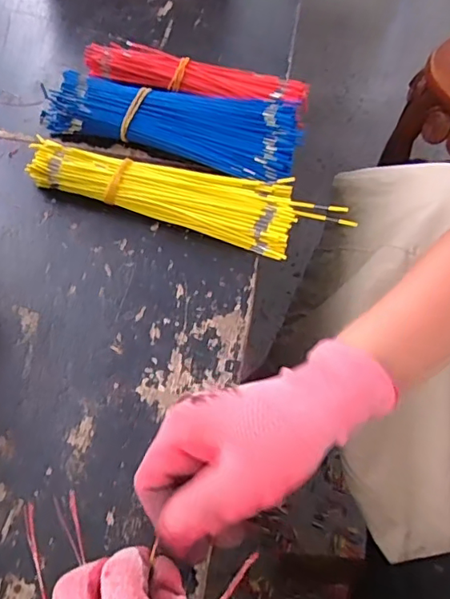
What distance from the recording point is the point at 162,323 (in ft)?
1.302

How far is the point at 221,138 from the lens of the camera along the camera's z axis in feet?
1.589

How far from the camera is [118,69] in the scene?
551mm

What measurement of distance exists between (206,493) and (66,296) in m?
0.208

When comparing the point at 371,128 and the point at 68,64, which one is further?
the point at 371,128

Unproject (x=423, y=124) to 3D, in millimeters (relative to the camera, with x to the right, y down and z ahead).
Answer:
(320, -295, 916)

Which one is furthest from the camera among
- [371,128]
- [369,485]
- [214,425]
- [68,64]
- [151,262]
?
[371,128]

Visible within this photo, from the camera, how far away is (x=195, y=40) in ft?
2.101

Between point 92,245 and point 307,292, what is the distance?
0.278 m

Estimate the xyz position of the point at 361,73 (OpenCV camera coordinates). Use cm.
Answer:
(37.7, -65.2, 154.6)

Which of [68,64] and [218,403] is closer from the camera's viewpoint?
[218,403]

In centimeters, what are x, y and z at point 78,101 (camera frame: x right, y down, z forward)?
(-14.4, -19.4, 48.7)

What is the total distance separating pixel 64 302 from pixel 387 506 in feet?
1.039

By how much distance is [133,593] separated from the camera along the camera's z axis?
0.757 ft

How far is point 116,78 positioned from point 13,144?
13.9 centimetres

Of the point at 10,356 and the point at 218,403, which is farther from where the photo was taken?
the point at 10,356

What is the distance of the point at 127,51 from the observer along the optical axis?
0.561m

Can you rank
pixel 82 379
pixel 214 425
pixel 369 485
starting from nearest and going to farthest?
pixel 214 425, pixel 82 379, pixel 369 485

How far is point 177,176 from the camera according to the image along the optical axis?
0.458 meters

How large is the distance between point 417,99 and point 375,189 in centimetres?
46.4

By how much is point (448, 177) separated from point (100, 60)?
375 millimetres

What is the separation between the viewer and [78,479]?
0.329 meters

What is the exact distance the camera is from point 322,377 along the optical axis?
11.43 inches
